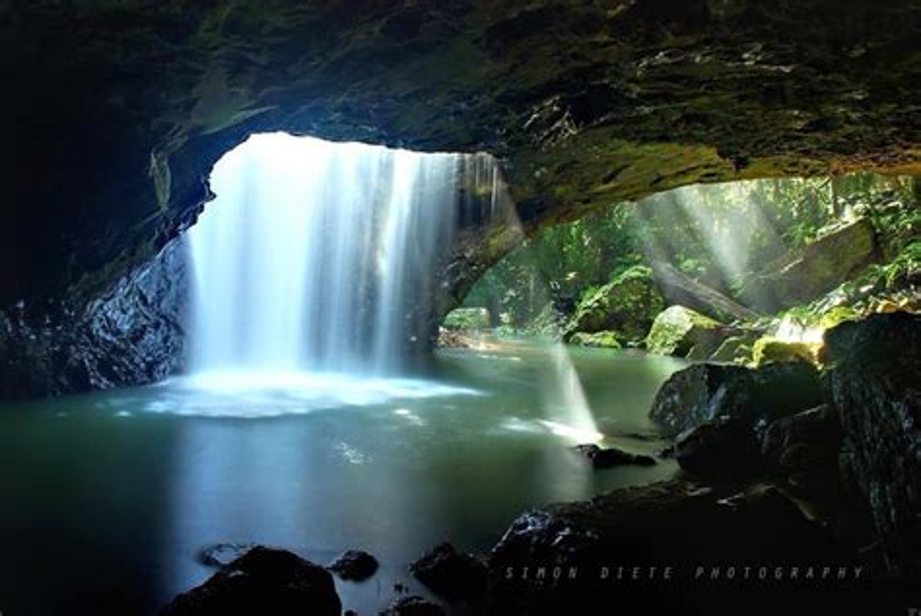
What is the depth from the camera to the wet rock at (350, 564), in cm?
459.8
